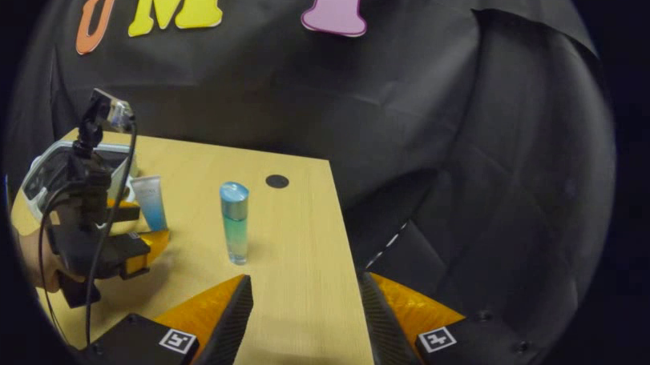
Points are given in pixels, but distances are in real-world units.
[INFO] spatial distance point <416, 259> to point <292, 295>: 70cm
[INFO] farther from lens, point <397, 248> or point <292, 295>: point <397, 248>
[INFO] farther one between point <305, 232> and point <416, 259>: point <416, 259>
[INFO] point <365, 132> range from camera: 77cm
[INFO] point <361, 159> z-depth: 82cm
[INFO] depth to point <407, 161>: 84cm
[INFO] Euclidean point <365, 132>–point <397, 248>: 57cm
